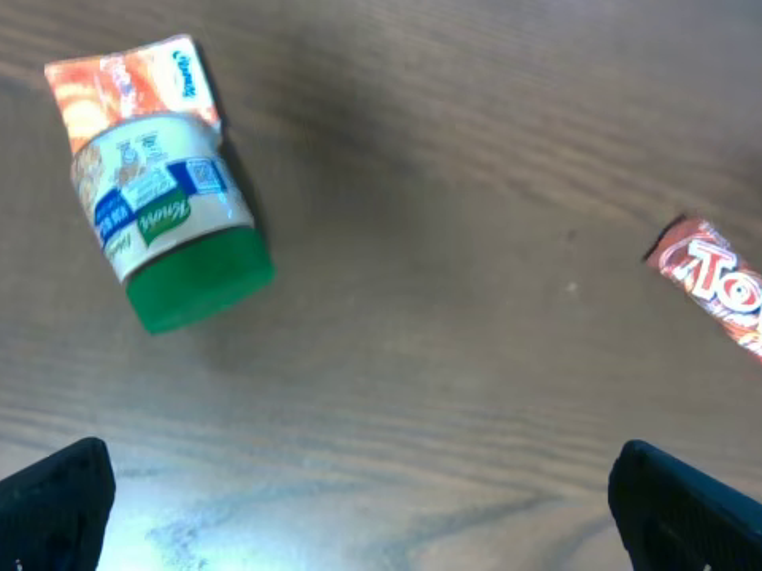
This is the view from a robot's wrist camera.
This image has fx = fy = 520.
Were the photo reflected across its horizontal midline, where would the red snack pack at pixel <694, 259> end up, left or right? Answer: Right
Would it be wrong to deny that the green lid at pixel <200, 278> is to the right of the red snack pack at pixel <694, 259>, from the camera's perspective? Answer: No
